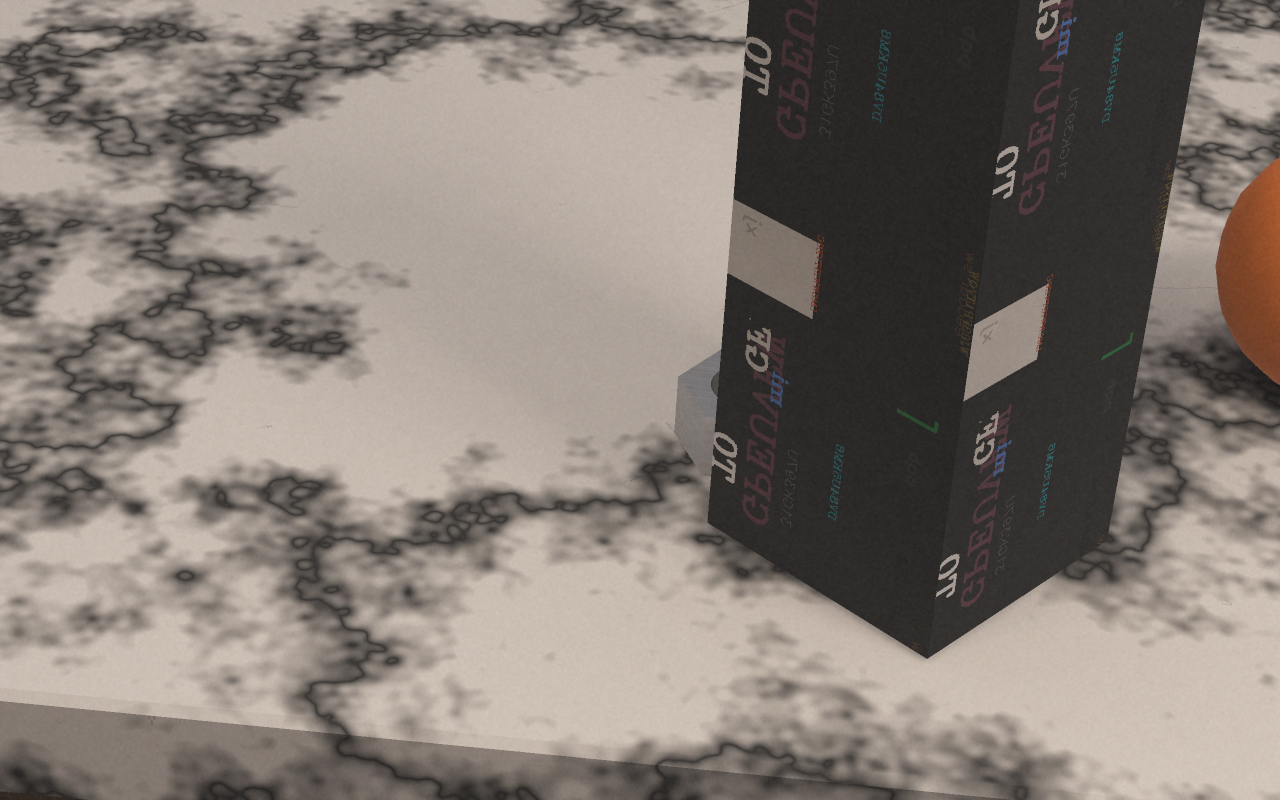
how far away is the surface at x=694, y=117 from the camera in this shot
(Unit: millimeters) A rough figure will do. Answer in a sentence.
In camera coordinates, the surface at x=694, y=117 has a depth of 816 millimeters.

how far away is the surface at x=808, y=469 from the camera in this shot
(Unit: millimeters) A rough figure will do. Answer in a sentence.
In camera coordinates, the surface at x=808, y=469 has a depth of 611 millimeters.

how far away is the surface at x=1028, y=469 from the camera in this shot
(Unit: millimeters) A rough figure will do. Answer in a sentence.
In camera coordinates, the surface at x=1028, y=469 has a depth of 602 millimeters.

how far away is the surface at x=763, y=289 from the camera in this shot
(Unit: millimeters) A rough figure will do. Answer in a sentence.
In camera coordinates, the surface at x=763, y=289 has a depth of 599 millimeters.

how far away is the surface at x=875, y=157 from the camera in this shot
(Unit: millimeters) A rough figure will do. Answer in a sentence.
In camera coordinates, the surface at x=875, y=157 has a depth of 559 millimeters.

